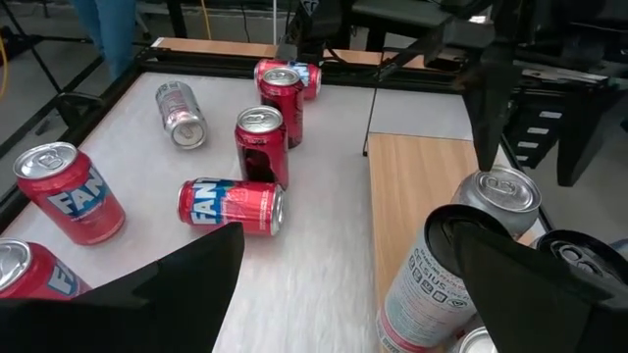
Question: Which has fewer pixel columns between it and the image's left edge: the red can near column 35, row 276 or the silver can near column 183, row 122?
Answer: the red can

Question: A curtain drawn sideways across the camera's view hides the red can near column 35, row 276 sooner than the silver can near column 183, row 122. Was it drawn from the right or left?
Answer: left

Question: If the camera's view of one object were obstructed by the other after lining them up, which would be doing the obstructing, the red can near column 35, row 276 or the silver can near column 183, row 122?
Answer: the red can

